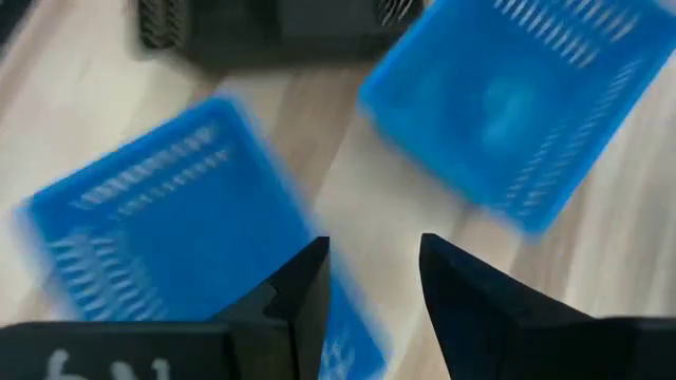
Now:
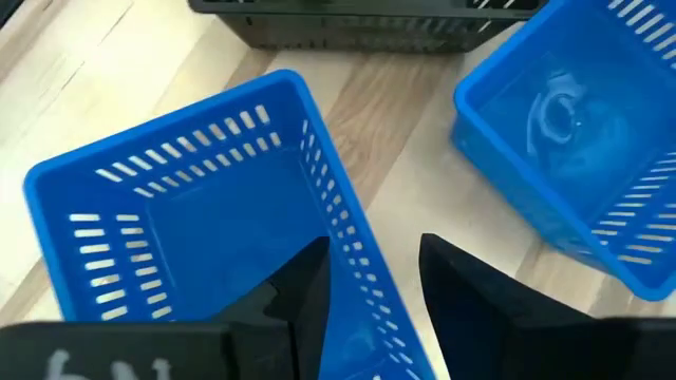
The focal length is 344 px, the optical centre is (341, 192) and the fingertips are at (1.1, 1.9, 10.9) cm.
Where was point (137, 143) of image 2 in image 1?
[102, 173]
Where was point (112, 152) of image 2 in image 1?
[84, 183]
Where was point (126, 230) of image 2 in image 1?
[105, 251]
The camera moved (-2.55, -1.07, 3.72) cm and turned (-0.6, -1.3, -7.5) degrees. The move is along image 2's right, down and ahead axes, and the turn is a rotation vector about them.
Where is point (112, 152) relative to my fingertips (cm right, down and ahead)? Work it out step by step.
Same point in image 1: (84, 183)
Lens distortion: small, but there's too little parallax to triangulate reliably
Estimated depth ~ 13.0 cm
Right of the camera = (x - centre x) * depth / focal length = (112 - 341) * 13.0 / 344 = -8.7 cm
Down from the camera = (y - centre y) * depth / focal length = (152 - 192) * 13.0 / 344 = -1.5 cm
From the fingertips = (right, down, depth) - fingertips = (-8.7, -1.5, 13.0) - (1.1, 1.9, 10.9) = (-9.8, -3.4, 2.1) cm
Between the fingers? no
